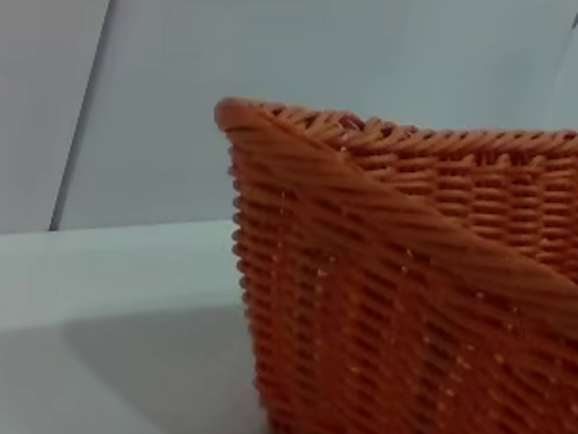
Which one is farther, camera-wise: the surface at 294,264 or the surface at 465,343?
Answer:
The surface at 294,264 is the farther one.
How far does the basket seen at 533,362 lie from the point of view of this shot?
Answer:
The basket seen at 533,362 sits about 265 millimeters away.
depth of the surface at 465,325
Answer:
278 millimeters from the camera.
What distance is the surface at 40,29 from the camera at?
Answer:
Around 415 millimeters.
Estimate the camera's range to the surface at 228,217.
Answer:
Its depth is about 559 millimeters.
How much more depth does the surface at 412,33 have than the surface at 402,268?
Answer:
Something like 290 millimeters.
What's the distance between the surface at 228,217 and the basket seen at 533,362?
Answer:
roughly 308 millimeters
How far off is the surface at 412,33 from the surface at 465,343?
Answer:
About 324 millimeters, straight-line.
